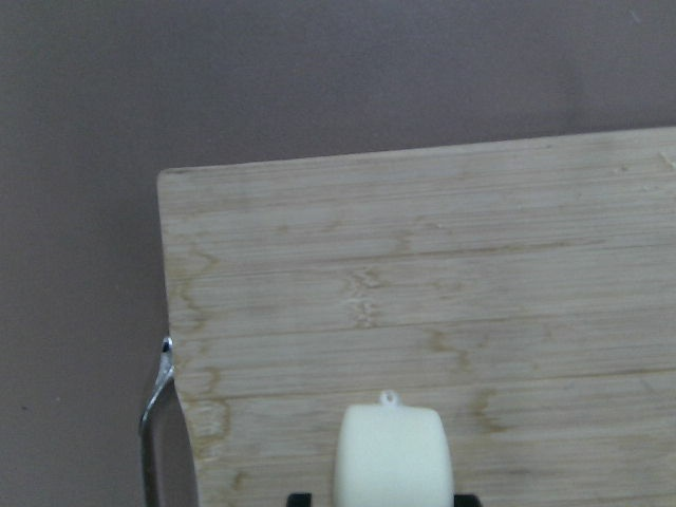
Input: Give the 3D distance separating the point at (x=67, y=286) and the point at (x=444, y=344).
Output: about 15.3 cm
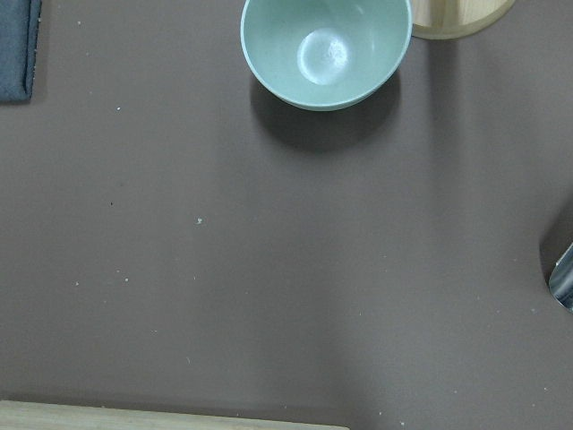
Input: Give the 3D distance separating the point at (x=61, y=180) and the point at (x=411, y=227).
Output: about 33.5 cm
